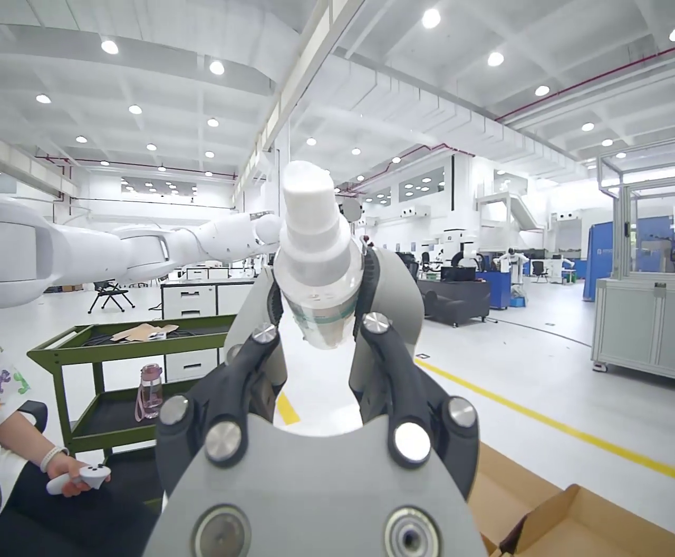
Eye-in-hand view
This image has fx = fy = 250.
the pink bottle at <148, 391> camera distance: 1.01 meters
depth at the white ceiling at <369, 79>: 3.35 meters
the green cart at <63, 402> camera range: 0.74 meters
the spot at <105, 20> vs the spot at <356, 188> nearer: the spot at <105, 20>
